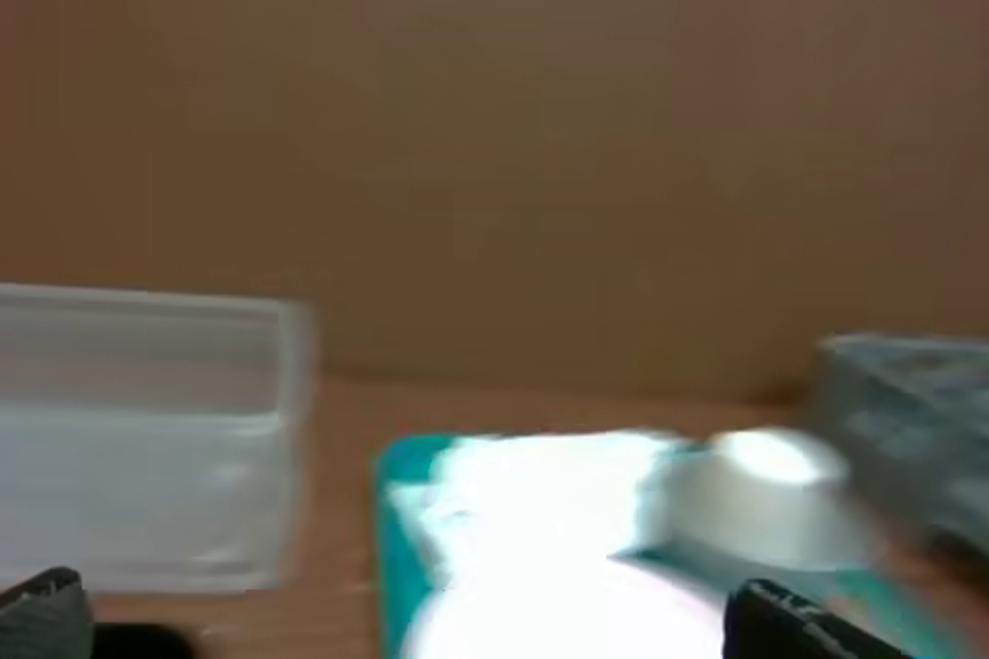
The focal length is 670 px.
the teal tray @ (897, 617) axial distance ahead of gripper = 21.8 cm
the teal tray @ (897, 617) left or right of hand = right
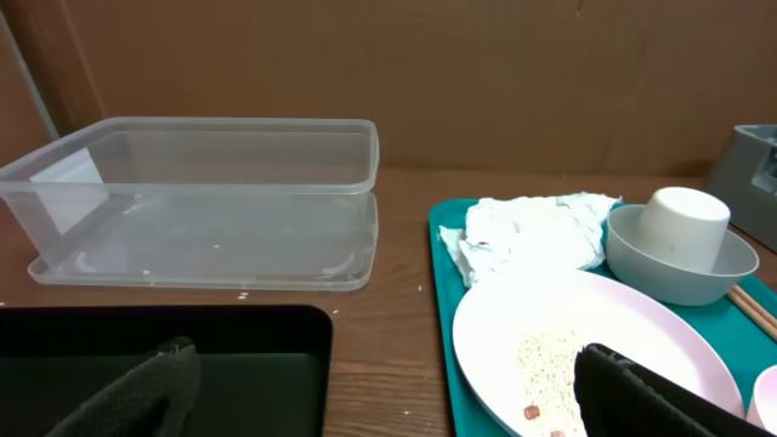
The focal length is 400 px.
the white cup @ (684, 220) axial distance ahead of gripper = 22.3 cm
the white napkin @ (527, 232) left or right of hand = right
